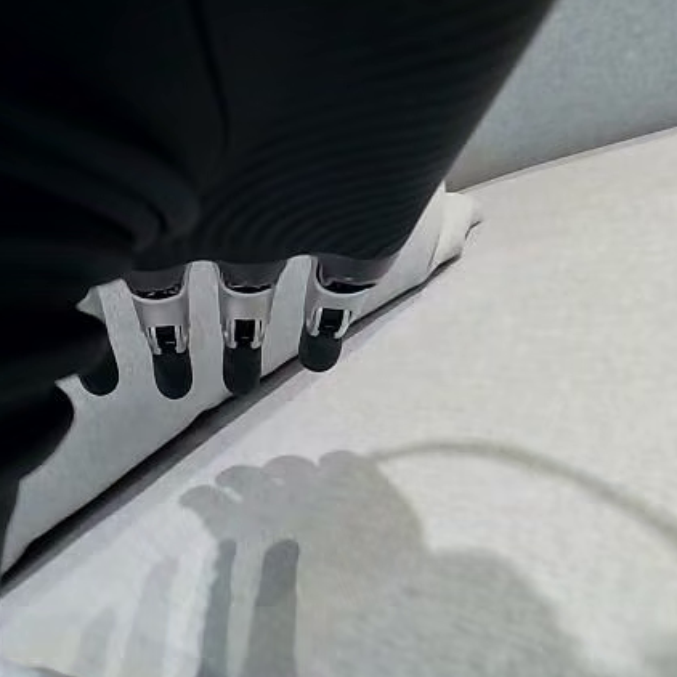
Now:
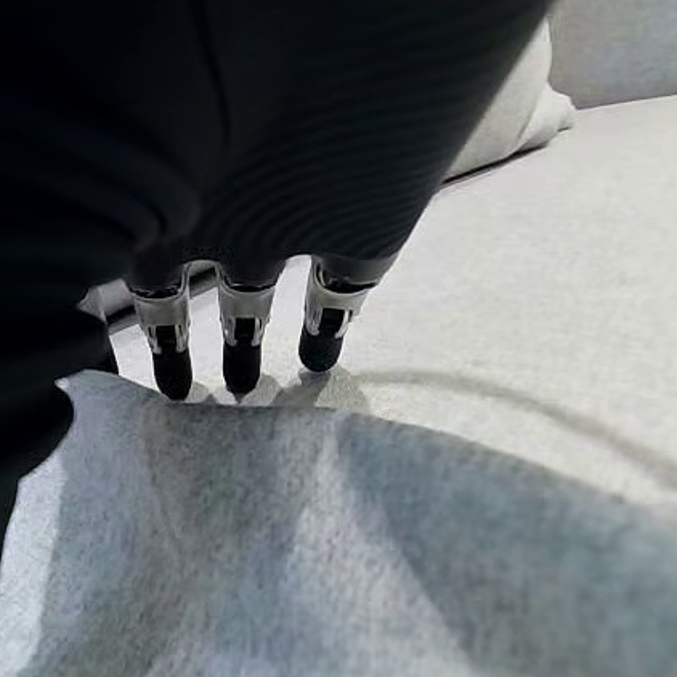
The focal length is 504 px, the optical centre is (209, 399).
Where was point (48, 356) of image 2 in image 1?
on the gripper
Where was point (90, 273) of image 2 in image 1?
on the gripper
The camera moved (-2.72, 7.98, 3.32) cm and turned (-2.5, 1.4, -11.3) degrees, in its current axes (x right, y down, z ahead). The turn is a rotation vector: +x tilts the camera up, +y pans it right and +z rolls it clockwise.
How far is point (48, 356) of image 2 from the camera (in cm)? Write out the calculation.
In image 1: it moves with the camera, so can't triangulate
Depth ≈ 6.2 cm
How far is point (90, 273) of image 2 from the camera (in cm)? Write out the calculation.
In image 1: it moves with the camera, so can't triangulate
Depth ≈ 6.3 cm
